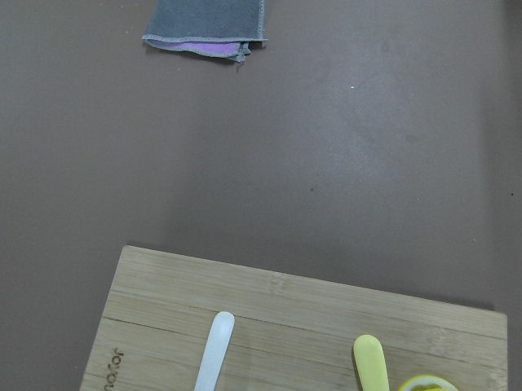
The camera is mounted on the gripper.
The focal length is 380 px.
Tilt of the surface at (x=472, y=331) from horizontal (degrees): 1
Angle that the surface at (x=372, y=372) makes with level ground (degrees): 10
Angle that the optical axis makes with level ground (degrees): 71
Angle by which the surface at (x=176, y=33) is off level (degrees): 3
